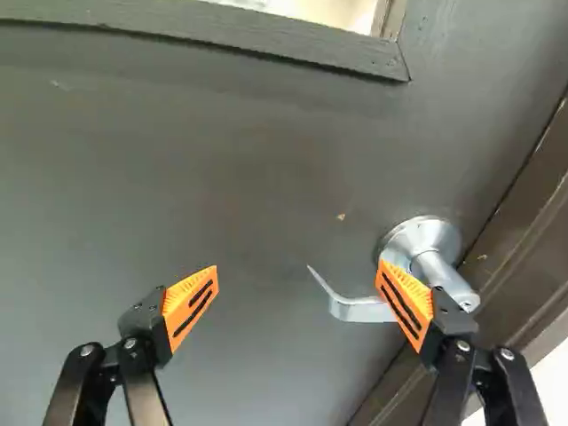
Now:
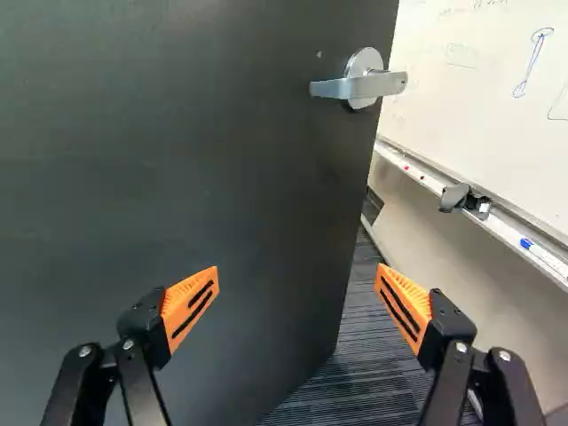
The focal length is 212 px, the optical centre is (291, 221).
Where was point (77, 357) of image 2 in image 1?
on the gripper
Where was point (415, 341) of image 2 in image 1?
on the gripper
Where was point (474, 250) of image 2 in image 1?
hidden
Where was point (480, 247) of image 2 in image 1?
hidden
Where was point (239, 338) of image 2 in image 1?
hidden
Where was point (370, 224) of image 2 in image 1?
hidden
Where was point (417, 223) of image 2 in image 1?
hidden
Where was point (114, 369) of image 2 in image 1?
on the gripper
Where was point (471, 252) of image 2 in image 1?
hidden
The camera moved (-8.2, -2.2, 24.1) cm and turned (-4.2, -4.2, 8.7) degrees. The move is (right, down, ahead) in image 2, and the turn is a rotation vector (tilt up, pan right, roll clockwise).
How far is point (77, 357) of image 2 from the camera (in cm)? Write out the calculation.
Same point in image 1: it moves with the camera, so can't triangulate
Depth by eye ≈ 9.5 cm
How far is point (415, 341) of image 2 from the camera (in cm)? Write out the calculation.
Same point in image 1: it moves with the camera, so can't triangulate
Depth by eye ≈ 12.4 cm
